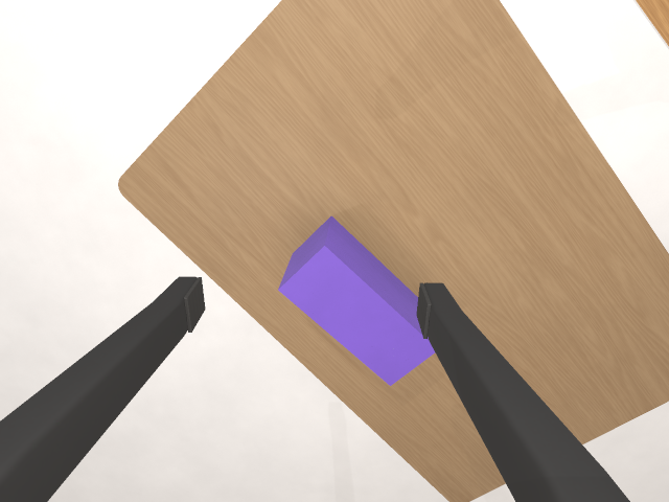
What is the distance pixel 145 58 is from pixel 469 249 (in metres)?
0.286

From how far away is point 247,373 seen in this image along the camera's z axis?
0.406 meters

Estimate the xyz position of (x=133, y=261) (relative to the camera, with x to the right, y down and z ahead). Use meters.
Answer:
(-0.176, 0.010, 0.368)

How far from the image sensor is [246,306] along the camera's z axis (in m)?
0.377

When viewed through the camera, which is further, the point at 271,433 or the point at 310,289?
the point at 271,433

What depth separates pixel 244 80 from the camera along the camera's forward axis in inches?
11.99

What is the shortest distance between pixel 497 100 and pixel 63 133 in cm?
33.0

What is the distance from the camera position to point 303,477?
1.492 feet

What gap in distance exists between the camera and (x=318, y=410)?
16.47 inches

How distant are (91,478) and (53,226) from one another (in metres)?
0.304

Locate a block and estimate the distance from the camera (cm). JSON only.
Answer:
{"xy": [356, 301], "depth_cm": 29.3}

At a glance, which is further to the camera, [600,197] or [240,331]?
[240,331]

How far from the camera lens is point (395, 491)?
0.454 m

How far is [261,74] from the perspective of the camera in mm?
303

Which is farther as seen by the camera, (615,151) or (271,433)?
(271,433)

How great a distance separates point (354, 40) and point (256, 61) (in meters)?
0.071

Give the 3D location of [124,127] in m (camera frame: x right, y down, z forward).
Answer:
(-0.162, -0.095, 0.324)

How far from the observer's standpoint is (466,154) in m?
0.315
